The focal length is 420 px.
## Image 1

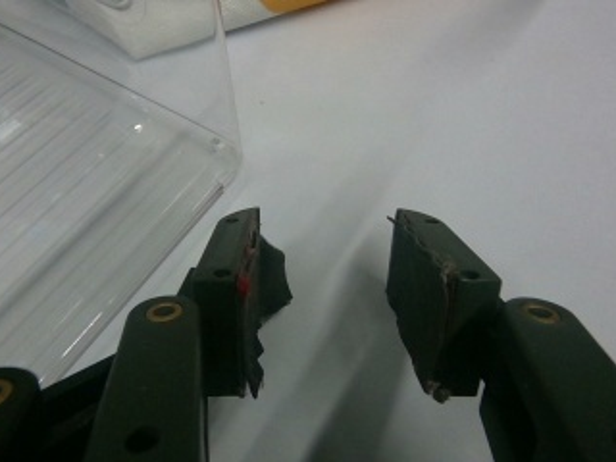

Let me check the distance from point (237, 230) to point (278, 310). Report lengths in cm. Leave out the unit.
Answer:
3.3
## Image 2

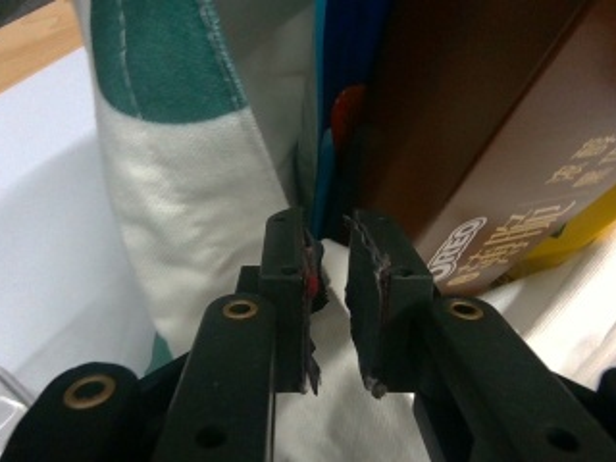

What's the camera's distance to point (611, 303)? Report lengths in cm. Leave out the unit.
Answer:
16.8
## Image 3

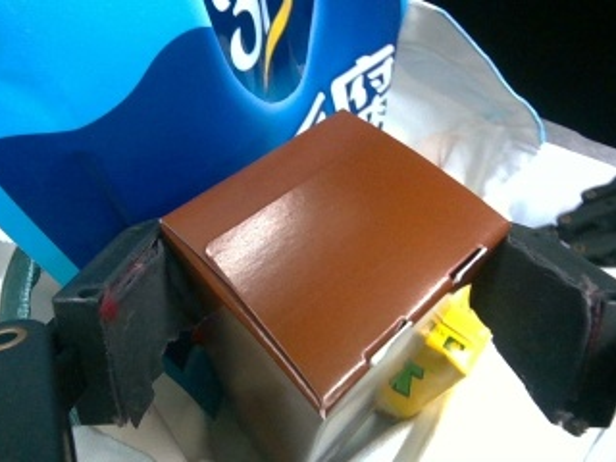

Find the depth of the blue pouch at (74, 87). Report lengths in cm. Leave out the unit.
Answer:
7.0
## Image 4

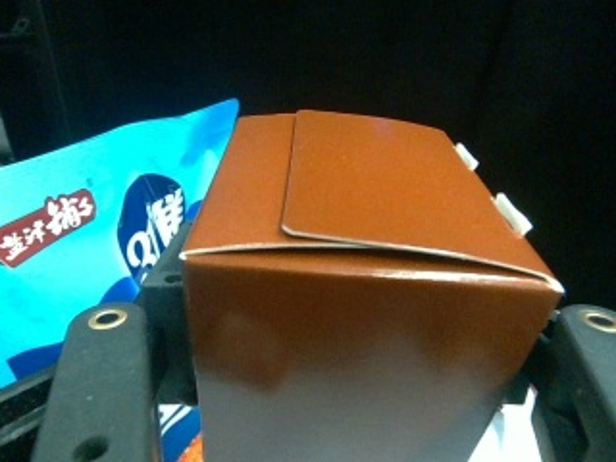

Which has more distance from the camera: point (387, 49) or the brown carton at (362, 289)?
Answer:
point (387, 49)
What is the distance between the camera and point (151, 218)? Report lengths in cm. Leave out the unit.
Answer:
18.7
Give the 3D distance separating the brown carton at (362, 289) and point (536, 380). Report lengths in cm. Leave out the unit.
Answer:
4.1
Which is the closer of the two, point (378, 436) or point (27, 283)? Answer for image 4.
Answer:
point (378, 436)
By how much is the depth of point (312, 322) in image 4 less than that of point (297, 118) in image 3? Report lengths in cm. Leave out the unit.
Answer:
7.1
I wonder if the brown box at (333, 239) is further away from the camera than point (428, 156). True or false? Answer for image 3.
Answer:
False.
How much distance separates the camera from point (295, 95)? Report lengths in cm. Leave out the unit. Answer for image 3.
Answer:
13.4
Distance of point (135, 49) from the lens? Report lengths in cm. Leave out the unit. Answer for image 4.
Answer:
114.7
